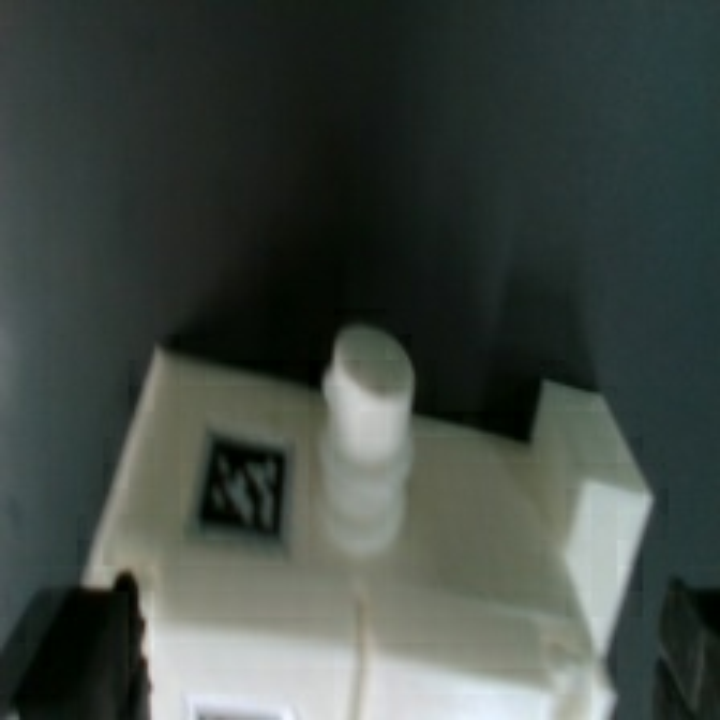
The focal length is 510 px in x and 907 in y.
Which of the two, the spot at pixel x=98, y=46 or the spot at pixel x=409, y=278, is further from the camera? the spot at pixel x=409, y=278
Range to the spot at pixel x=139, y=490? 12.5 cm
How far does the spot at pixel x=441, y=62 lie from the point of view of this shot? 13.6 cm
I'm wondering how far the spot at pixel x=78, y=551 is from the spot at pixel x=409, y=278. 12.3 cm
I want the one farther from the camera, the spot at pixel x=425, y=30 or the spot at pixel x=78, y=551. the spot at pixel x=78, y=551
